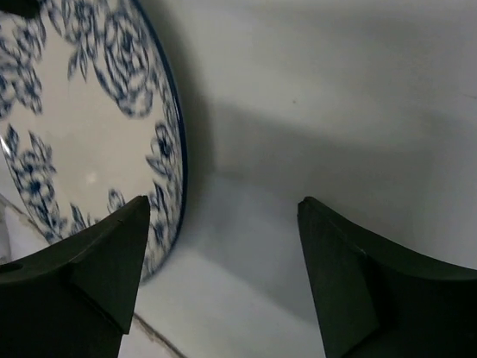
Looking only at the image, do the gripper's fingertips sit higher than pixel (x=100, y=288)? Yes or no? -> Yes.
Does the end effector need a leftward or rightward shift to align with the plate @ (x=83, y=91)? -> Hmm, left.
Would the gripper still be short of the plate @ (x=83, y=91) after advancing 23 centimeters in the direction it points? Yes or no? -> no
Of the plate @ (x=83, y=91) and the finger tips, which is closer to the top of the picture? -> The plate @ (x=83, y=91) is closer to the top edge than the finger tips.
